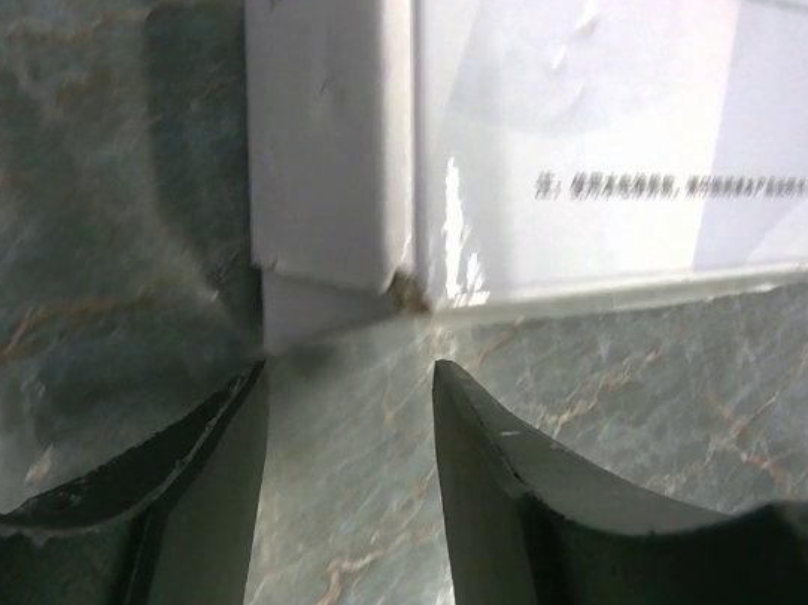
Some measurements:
**Would you say the box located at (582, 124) is less than 4.9 centimetres from the gripper's fingertips? Yes or no?**
no

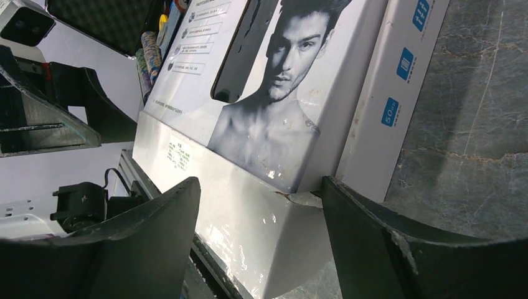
**Would you say the box located at (413, 21) is less than 30 centimetres from the gripper's fingertips? Yes or no?**
yes

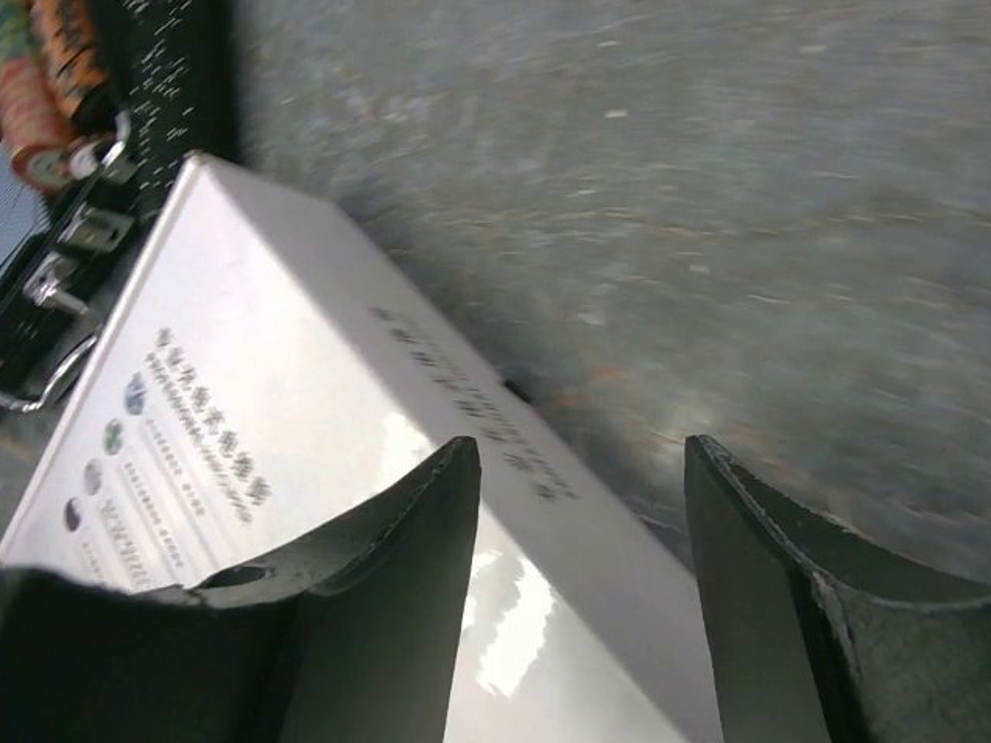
**Would you say the box located at (285, 377) is less than 6 centimetres from the gripper's fingertips? Yes or no?**
no

